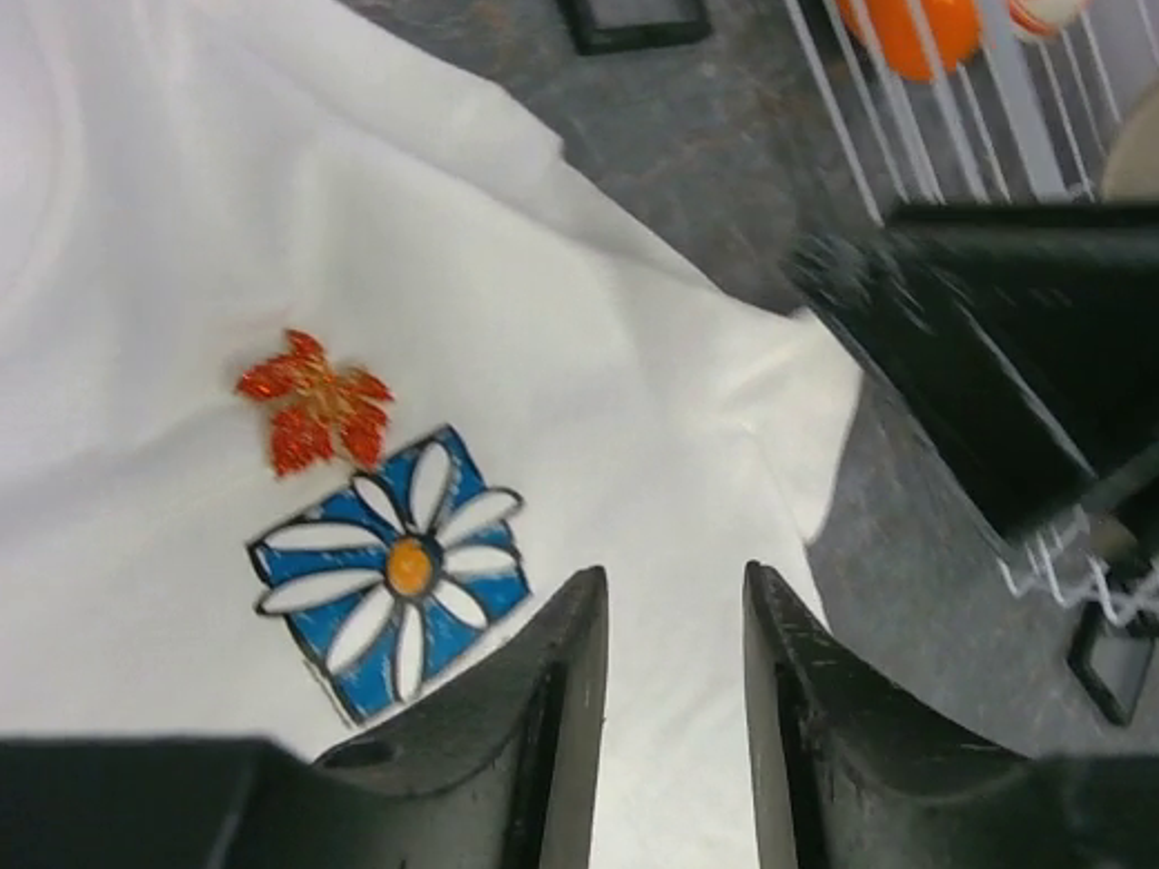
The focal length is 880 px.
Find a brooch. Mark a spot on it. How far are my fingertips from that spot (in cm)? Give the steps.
Where the fingertips would meet: pixel (674, 590), depth ≈ 14.9 cm
Brooch: pixel (326, 411), depth ≈ 26.8 cm
Ahead = object depth - fingertip depth = 26.8 - 14.9 = 11.9 cm
Right of the fingertips ≈ -10.8 cm
Down from the fingertips ≈ -4.0 cm
Total distance = √(ahead² + right² + down²) = √(11.9² + (-10.8)² + (-4.0)²) = 16.6 cm
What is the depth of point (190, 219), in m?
0.247
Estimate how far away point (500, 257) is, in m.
0.301
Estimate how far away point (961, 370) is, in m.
0.180
